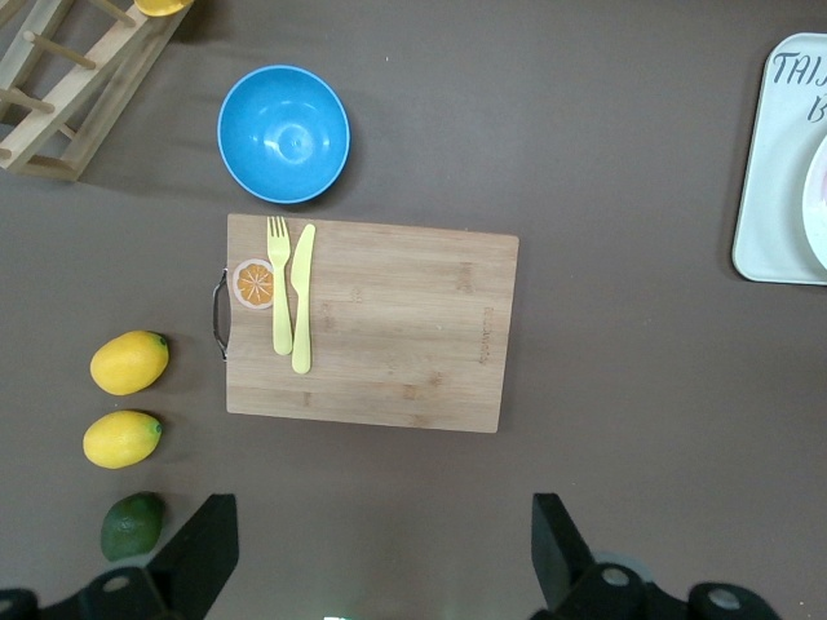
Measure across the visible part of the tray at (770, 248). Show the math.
Physical size ≈ 26.0 cm
Edge pixels: (779, 44), (779, 282)
Apparent size = 282 − 44 = 238 px
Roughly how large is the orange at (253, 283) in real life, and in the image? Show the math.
Physical size ≈ 5.6 cm
Edge pixels: (253, 258), (253, 308)
Apparent size = 308 − 258 = 50 px
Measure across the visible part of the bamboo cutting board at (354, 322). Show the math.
Physical size ≈ 32.1 cm
Edge pixels: (232, 313), (508, 334)
Apparent size = √((508 − 232)² + (334 − 313)²) = 277 px
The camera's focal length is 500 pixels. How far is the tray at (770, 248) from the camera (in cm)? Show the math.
Distance = focal length × physical size / apparent size = 500 × 26.0 / 238 = 54.6 cm
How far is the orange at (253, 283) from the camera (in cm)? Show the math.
Distance = focal length × physical size / apparent size = 500 × 5.6 / 50 = 56.0 cm
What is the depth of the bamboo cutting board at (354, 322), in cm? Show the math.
Distance = focal length × physical size / apparent size = 500 × 32.1 / 277 = 57.9 cm
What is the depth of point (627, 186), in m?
0.567
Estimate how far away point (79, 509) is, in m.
0.639
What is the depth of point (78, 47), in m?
0.541
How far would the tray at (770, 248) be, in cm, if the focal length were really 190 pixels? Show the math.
Distance = focal length × physical size / apparent size = 190 × 26.0 / 238 = 20.8 cm
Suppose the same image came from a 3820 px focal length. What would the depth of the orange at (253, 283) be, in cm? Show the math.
Distance = focal length × physical size / apparent size = 3820 × 5.6 / 50 = 427.8 cm
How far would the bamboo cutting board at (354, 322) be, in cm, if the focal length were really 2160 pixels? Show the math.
Distance = focal length × physical size / apparent size = 2160 × 32.1 / 277 = 250.3 cm
